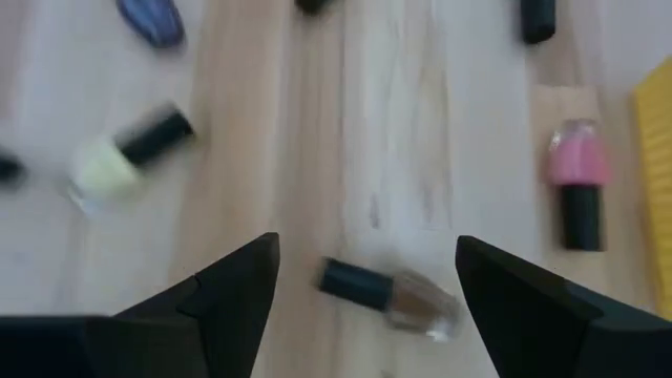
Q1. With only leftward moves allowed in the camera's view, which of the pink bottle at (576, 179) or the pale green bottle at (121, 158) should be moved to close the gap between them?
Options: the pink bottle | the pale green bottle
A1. the pink bottle

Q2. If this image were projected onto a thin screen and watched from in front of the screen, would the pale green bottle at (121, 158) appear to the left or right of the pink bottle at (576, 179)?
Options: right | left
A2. left

